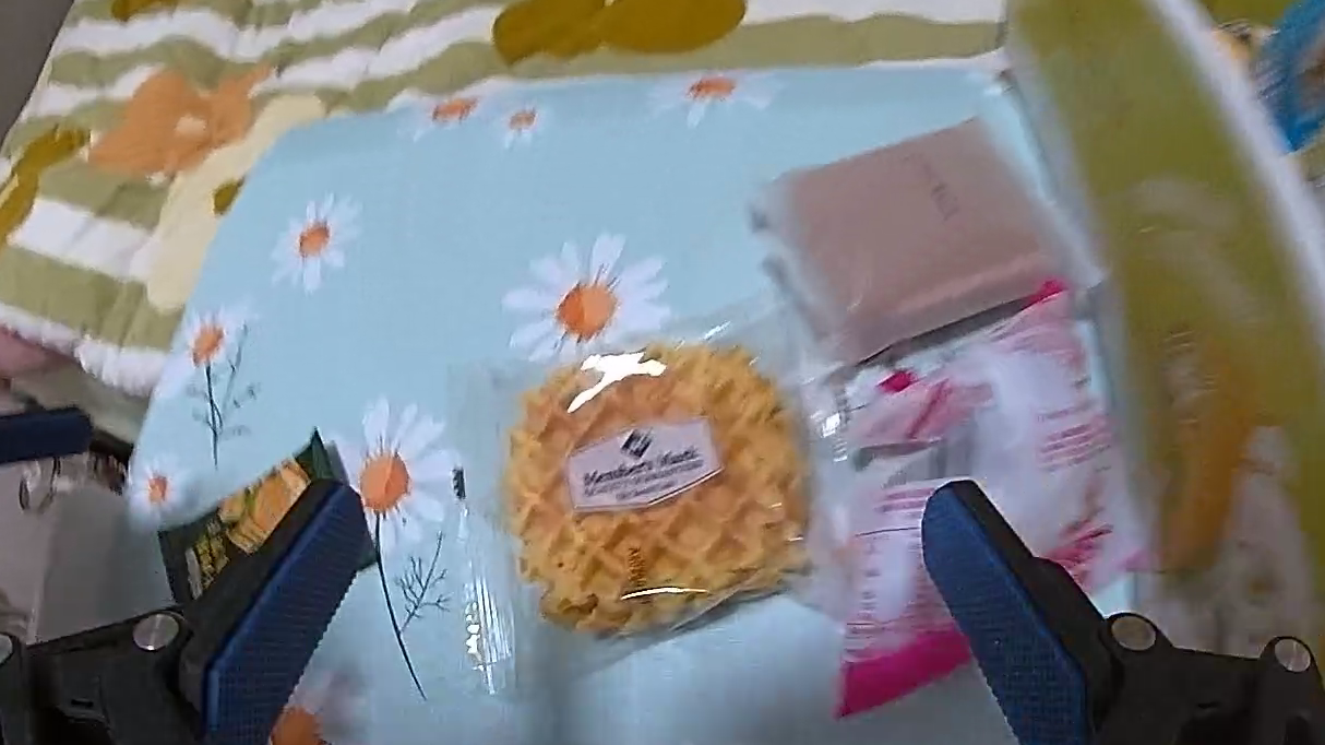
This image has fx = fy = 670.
The waffle seen at (655, 487) is roughly 8.6cm across.
Straight-line distance, the box seen at (1173, 231) to the waffle seen at (655, 487): 15.3cm.
In this image, the depth of the box seen at (1173, 231) is roughly 12.7cm.
